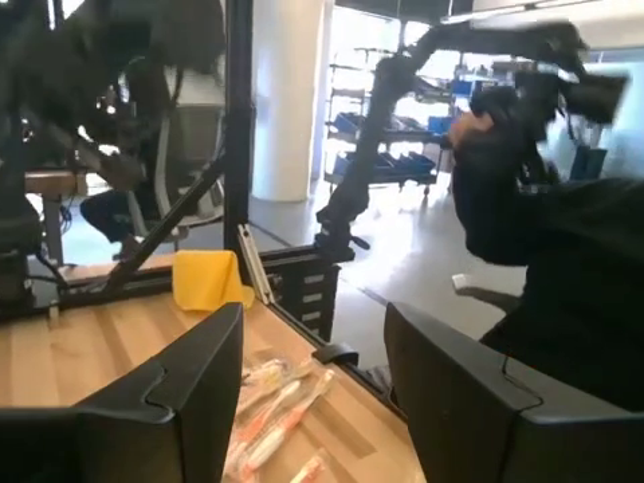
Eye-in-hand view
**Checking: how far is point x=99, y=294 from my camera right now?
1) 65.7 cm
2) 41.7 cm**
1)

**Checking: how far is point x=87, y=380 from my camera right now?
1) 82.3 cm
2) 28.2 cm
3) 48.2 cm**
3)

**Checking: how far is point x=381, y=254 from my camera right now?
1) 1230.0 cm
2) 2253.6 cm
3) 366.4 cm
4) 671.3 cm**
3)

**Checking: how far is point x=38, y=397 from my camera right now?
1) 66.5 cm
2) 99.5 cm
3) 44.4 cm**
3)

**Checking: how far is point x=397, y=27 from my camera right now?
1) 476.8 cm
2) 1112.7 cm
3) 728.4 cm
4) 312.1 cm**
1)

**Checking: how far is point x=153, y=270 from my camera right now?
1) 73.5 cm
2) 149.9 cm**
1)

